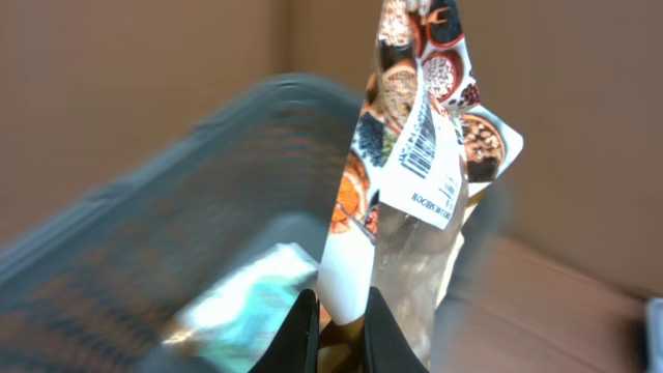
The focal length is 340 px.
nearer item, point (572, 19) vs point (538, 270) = Point (572, 19).
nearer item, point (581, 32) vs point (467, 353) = Point (581, 32).
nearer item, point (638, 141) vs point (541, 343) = Point (638, 141).
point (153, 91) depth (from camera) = 471 millimetres.
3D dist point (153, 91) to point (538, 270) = 710 millimetres.
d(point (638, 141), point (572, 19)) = 193 millimetres.
